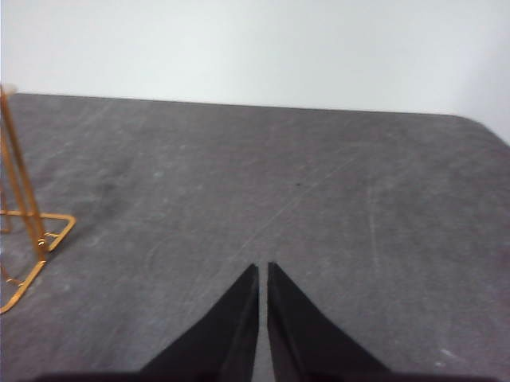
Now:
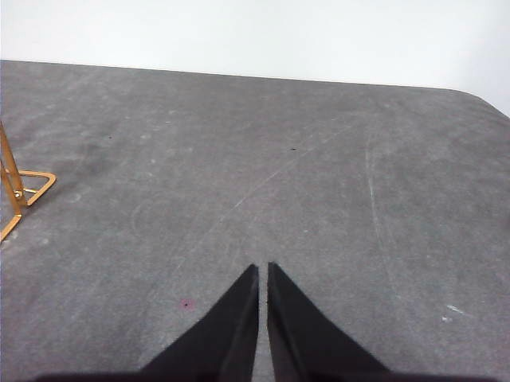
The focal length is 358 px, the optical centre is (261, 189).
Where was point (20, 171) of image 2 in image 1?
[41, 214]
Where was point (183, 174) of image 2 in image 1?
[193, 214]
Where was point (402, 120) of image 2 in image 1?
[404, 151]
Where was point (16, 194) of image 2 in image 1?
[40, 242]
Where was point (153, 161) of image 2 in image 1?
[165, 200]
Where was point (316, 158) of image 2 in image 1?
[320, 194]
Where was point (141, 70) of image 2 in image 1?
[153, 101]
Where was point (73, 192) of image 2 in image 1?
[91, 235]
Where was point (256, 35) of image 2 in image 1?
[263, 67]
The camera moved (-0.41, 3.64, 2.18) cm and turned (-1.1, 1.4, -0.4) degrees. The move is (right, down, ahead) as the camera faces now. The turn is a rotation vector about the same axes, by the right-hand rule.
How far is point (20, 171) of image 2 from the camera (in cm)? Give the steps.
In image 1: (41, 214)
Lens distortion: small
Without the rotation = (41, 214) rotated by (1.1, -1.4, 0.4) degrees = (29, 206)
Shift in y = 206 - 171 = 35 px
Pixels from centre = 206 - 189 = 17 px
Depth = (focal length · move down - pixels from centre · move ahead) / shift = (358 · 3.64 - 17 · 2.18) / 35 = (1303.12 - 37.06) / 35 = 1266.06 / 35 = 36.2 cm
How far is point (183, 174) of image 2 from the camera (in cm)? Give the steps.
In image 1: (193, 214)
Lens distortion: small
Without the rotation = (193, 214) rotated by (1.1, -1.4, 0.4) degrees = (184, 207)
Shift in y = 207 - 174 = 33 px
Pixels from centre = 207 - 189 = 18 px
Depth = (focal length · move down - pixels from centre · move ahead) / shift = (358 · 3.64 - 18 · 2.18) / 33 = (1303.12 - 39.24) / 33 = 1263.88 / 33 = 38.3 cm
